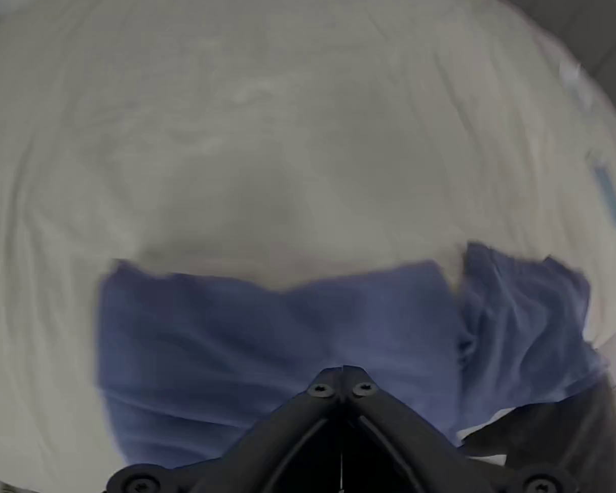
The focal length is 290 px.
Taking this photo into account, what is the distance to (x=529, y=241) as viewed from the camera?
259 mm

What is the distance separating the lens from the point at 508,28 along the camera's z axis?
47.4 cm

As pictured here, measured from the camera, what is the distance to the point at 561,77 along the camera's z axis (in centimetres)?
40.9

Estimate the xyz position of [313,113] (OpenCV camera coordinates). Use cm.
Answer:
(0.3, -12.4, 25.2)

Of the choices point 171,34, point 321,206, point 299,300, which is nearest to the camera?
point 299,300

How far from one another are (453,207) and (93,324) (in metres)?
0.316

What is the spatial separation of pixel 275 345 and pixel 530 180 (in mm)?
357

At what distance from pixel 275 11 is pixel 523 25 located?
29.71 inches

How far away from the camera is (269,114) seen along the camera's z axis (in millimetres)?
242

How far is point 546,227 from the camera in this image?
273mm

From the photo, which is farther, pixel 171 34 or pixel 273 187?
pixel 171 34

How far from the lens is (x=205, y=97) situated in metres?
0.237

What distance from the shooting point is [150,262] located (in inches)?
7.35

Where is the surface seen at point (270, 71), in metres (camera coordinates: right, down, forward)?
(-0.042, -0.179, 0.260)

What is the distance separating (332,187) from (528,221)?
0.782 feet

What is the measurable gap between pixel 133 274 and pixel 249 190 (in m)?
0.105

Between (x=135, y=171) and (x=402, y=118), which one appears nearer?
(x=135, y=171)

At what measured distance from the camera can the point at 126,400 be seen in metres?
0.155

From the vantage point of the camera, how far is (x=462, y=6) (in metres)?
0.452

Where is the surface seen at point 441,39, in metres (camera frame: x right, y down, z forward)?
(0.211, -0.340, 0.356)

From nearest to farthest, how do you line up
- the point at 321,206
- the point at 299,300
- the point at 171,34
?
the point at 299,300 < the point at 321,206 < the point at 171,34

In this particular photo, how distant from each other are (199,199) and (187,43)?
0.208 meters
